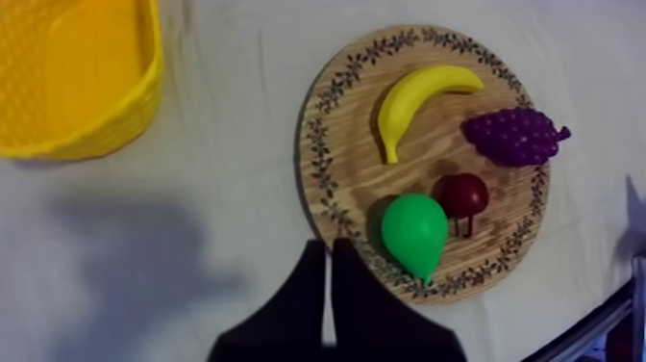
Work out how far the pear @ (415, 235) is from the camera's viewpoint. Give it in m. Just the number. 0.343
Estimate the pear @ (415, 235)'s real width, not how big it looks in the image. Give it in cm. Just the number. 6.6
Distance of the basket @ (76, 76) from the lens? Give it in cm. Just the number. 34.1
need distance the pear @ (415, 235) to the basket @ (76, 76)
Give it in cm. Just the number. 40.5
